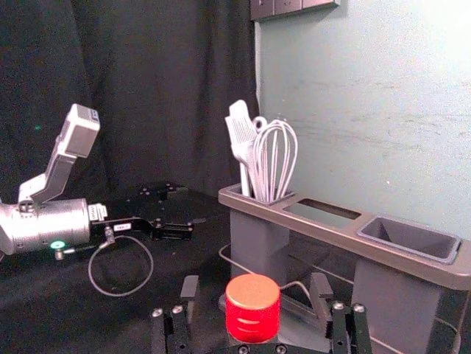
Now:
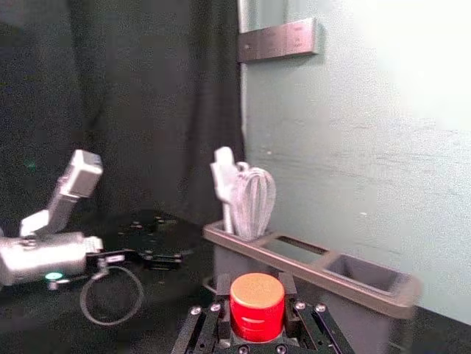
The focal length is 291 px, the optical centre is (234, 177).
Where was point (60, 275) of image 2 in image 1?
[64, 244]
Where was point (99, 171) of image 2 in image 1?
[97, 127]
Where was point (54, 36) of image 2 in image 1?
out of view
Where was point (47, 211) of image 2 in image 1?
[45, 174]
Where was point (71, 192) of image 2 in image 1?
[67, 151]
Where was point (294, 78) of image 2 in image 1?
[313, 35]
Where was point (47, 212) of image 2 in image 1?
[44, 175]
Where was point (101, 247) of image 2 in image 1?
[105, 214]
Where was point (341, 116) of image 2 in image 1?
[364, 75]
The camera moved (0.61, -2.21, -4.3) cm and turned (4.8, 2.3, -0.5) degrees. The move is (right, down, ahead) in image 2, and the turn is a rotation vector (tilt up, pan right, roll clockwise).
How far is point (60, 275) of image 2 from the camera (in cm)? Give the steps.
In image 1: (64, 244)
Lens distortion: small
With the camera's turn undone = (64, 244) rotated by (-4.8, -2.3, 0.5) degrees = (43, 271)
Disparity in x = 43 − 60 = -17 px
Pixels from centre = 43 − 234 = -191 px
Depth = (focal length × move right − pixels from centre × move ahead) / disparity = (291 × 0.61 − (-191) × (-4.3)) / (-17) = (177.51 − 821.3) / (-17) = -643.79 / (-17) = 37.9 cm
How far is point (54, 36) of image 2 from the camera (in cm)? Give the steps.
In image 1: out of view, so can't triangulate
Depth by eye ≈ 66.4 cm
